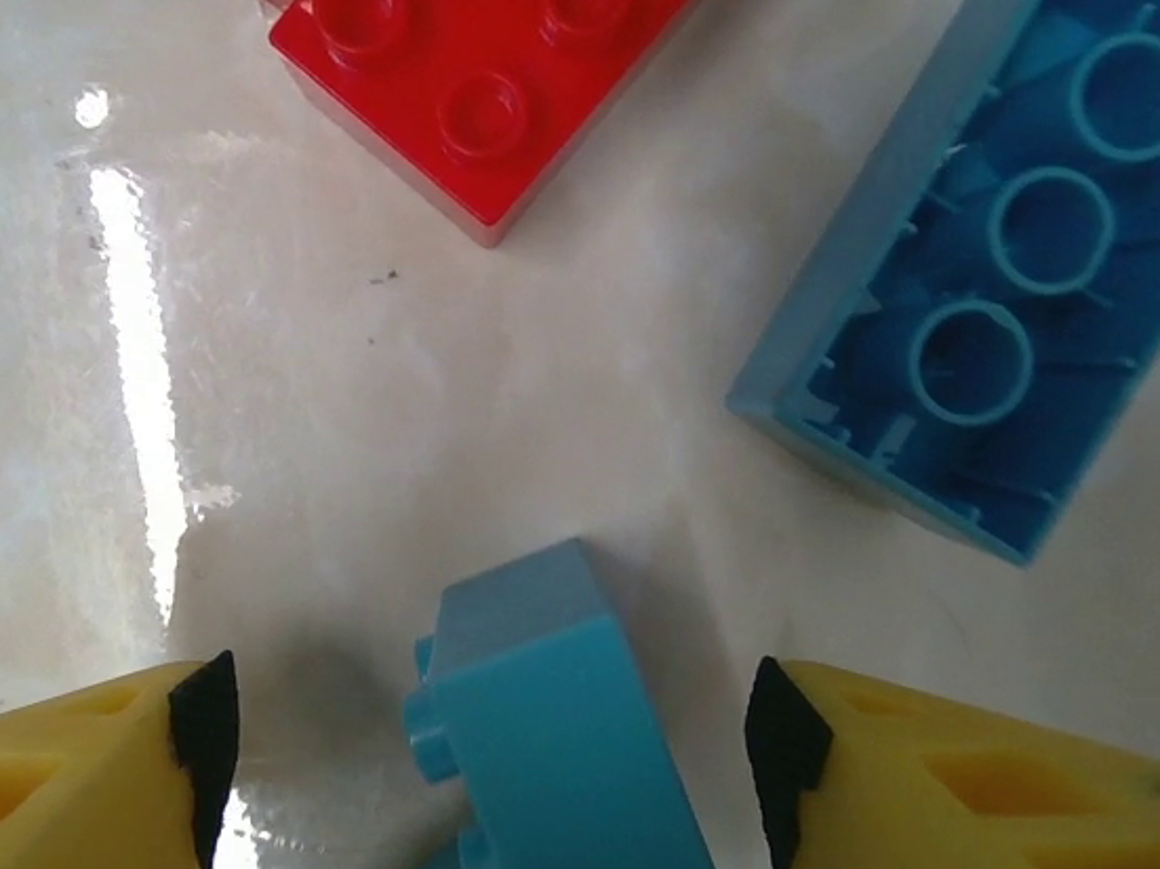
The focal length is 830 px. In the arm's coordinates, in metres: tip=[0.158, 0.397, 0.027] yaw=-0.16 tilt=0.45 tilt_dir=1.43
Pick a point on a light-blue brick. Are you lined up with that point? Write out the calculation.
Light-blue brick: pixel (540, 720)
Where the gripper would land: (492, 704)
Gap right in the image ≈ 0.004 m
Gap up in the image ≈ 0.004 m
Image right, in the arm's axes = (cos(yaw), sin(yaw)) = (cos(-0.16), sin(-0.16)) = (0.987, -0.159)
Image up, in the arm's axes = (-sin(yaw), cos(yaw)) = (0.159, 0.987)
Move = gap right × image right + gap up × image up = 0.004 × (0.987, -0.159) + 0.004 × (0.159, 0.987) = (0.005, 0.003) m
Goal = tip + move = (0.158, 0.397) + (0.005, 0.003) = (0.163, 0.400) m
Distance to move = √(0.005² + 0.003²) = 0.006 m
Lined up (within 0.02 m)? 0.006 < 0.02, so yes
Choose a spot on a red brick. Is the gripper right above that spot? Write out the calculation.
Red brick: pixel (508, 5)
Where the gripper would land: (492, 704)
Gap right in the image ≈ 0.002 m
Gap up in the image ≈ 0.076 m
Image right, in the arm's axes = (cos(yaw), sin(yaw)) = (cos(-0.16), sin(-0.16)) = (0.987, -0.159)
Image up, in the arm's axes = (-sin(yaw), cos(yaw)) = (0.159, 0.987)
Move = gap right × image right + gap up × image up = 0.002 × (0.987, -0.159) + 0.076 × (0.159, 0.987) = (0.014, 0.075) m
Goal = tip + move = (0.158, 0.397) + (0.014, 0.075) = (0.172, 0.472) m
Distance to move = √(0.014² + 0.075²) = 0.076 m
Lined up (within 0.02 m)? 0.076 ≥ 0.02, so no
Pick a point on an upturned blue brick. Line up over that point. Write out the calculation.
Upturned blue brick: pixel (961, 299)
Where the gripper would land: (492, 704)
Gap right in the image ≈ 0.050 m
Gap up in the image ≈ 0.044 m
Image right, in the arm's axes = (cos(yaw), sin(yaw)) = (cos(-0.16), sin(-0.16)) = (0.987, -0.159)
Image up, in the arm's axes = (-sin(yaw), cos(yaw)) = (0.159, 0.987)
Move = gap right × image right + gap up × image up = 0.050 × (0.987, -0.159) + 0.044 × (0.159, 0.987) = (0.056, 0.035) m
Goal = tip + move = (0.158, 0.397) + (0.056, 0.035) = (0.214, 0.432) m
Distance to move = √(0.056² + 0.035²) = 0.066 m
Lined up already (within 0.02 m)? 0.066 ≥ 0.02, so no
